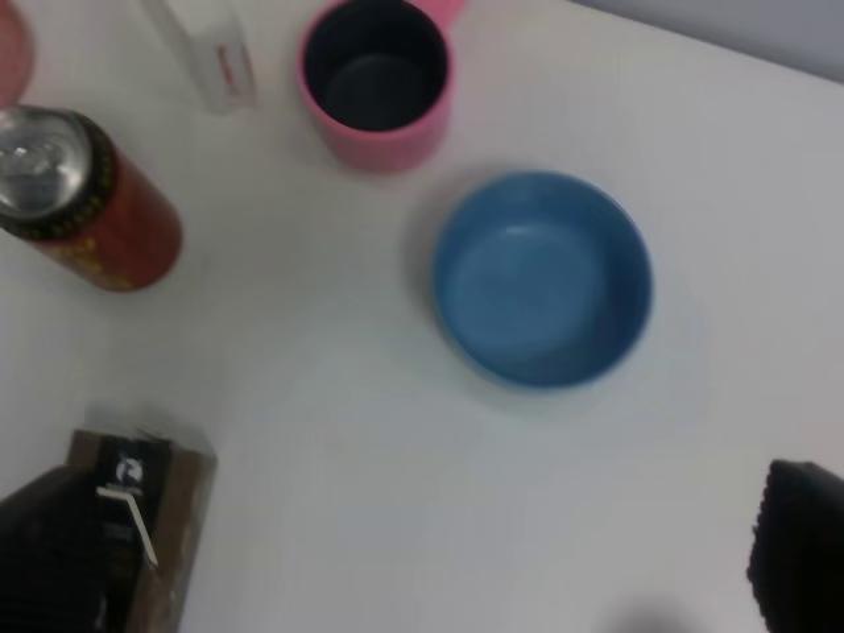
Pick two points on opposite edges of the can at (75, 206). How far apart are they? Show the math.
True size ≈ 6.2 cm
Endpoints: (46, 254), (114, 143)
Size in pixels = √((114 - 46)² + (254 - 143)²) = 130 px
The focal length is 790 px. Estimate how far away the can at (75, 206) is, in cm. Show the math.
Depth = focal length × true size / size in pixels = 790 × 6.2 / 130 = 37.7 cm
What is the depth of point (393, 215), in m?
0.473
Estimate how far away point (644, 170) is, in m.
0.475
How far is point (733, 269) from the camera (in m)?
0.460
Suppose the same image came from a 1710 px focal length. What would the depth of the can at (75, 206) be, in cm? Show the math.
Depth = focal length × true size / size in pixels = 1710 × 6.2 / 130 = 81.6 cm
